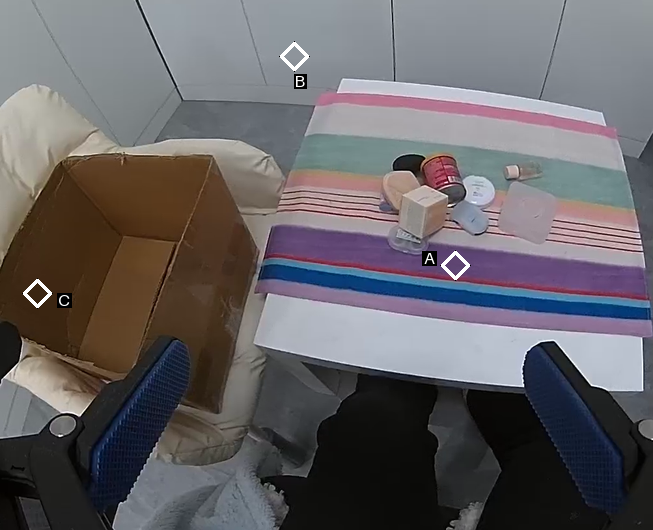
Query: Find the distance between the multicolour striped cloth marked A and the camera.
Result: Looks like 54 cm.
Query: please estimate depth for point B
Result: Depth: 118 cm.
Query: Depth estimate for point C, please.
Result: Maybe 51 cm.
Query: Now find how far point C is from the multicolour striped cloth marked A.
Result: Estimated: 63 cm.
